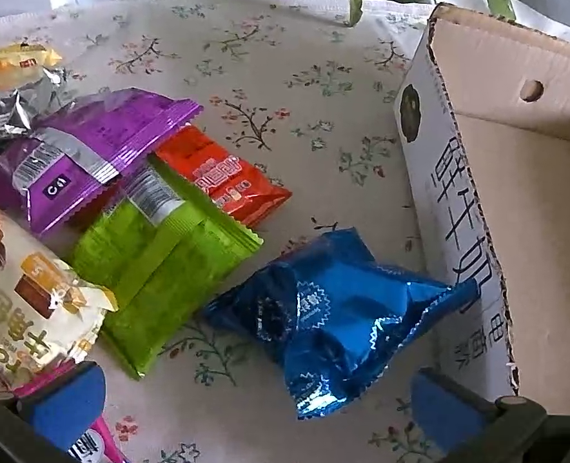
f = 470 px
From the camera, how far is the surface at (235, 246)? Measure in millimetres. 194 mm
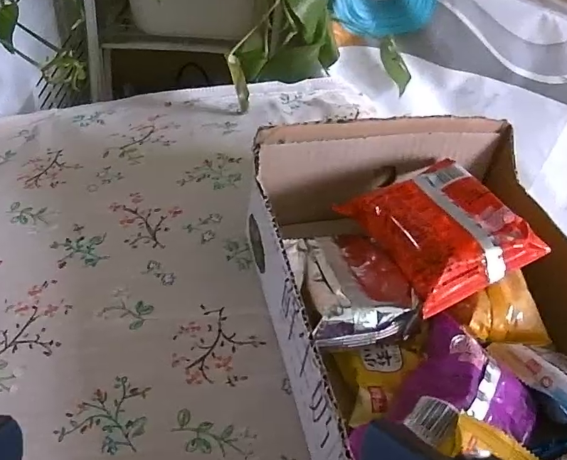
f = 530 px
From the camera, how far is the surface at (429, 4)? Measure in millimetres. 483 mm
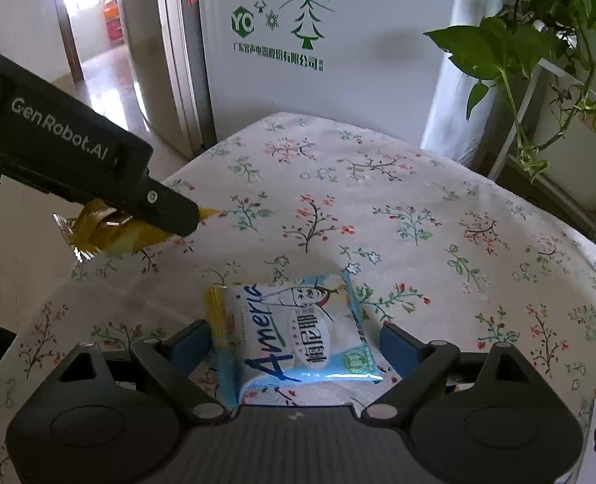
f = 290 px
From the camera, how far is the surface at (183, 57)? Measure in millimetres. 539 mm
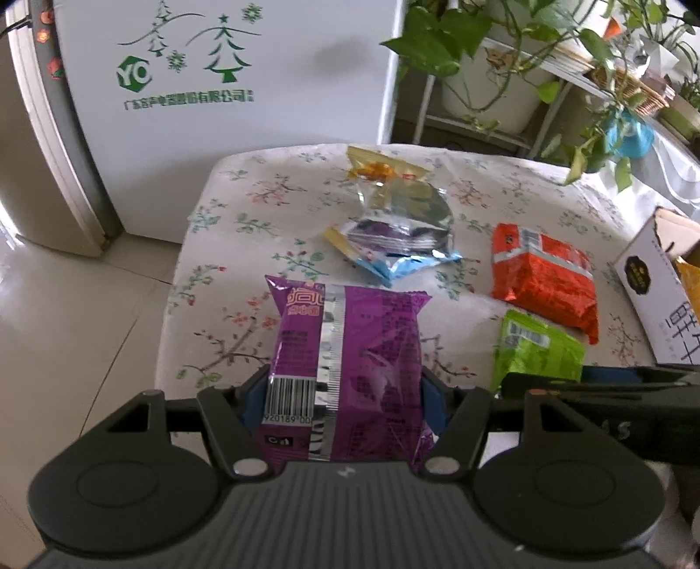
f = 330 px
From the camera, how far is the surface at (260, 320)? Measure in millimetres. 204 mm
